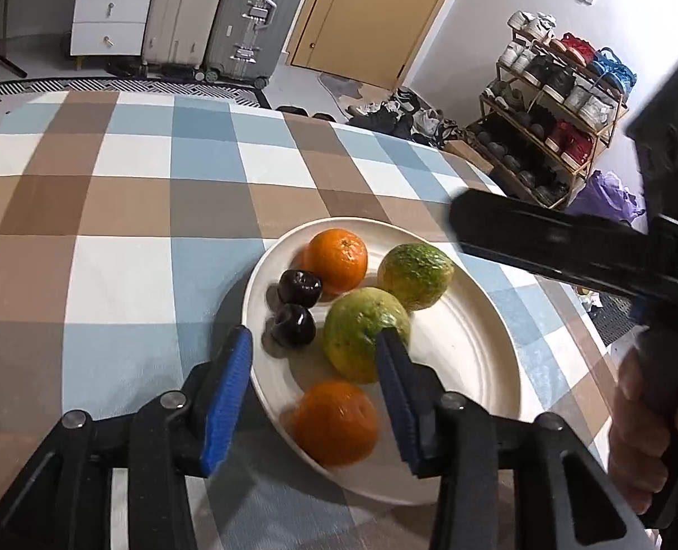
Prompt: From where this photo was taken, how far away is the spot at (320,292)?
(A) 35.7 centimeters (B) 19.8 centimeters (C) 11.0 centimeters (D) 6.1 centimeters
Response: B

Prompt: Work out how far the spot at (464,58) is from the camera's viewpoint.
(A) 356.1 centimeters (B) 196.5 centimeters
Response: B

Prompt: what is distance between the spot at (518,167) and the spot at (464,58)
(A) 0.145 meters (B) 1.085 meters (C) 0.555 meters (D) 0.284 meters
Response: B

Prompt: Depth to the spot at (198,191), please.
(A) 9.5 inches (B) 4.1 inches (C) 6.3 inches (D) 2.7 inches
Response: A

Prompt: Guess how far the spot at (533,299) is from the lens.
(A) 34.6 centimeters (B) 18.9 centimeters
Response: A

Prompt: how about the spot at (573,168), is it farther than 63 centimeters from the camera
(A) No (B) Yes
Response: B

